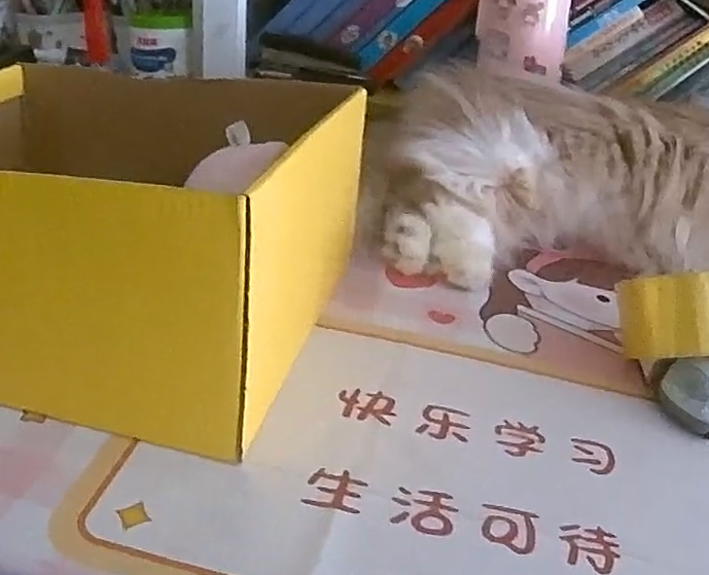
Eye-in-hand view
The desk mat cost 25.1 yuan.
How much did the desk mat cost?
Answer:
The desk mat cost 25.1 yuan.
what is distance between the printed mat @ (x=559, y=516) and the spot at (x=221, y=486)
Answer:
14.2 cm
What depth does the camera see the spot @ (x=687, y=313) at?
Answer:
37.2 cm
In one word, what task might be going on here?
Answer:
Packing
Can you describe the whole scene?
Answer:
A yellow cardboard container with a pale pink object inside stands on a desk covered by a mat with Chinese writing and cartoon artwork. A fluffy, light brown and white animal lies beside it. Behind them are books and some containers.
Report the depth value at the fluffy cat @ (x=641, y=187).
Answer:
53.9 cm
distance from camera to the printed mat @ (x=559, y=516)?
Answer:
30.7 cm
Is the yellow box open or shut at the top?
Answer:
Open at the top
